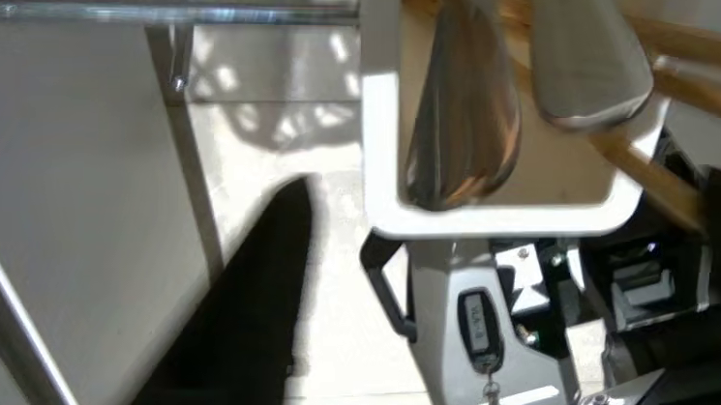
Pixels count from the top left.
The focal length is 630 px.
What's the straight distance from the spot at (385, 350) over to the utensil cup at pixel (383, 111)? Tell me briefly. Roughly 1.057 meters.
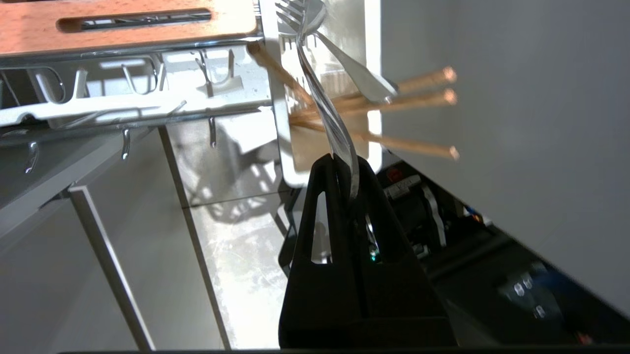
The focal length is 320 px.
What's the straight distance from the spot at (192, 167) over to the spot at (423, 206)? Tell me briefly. Roughly 0.601 meters.
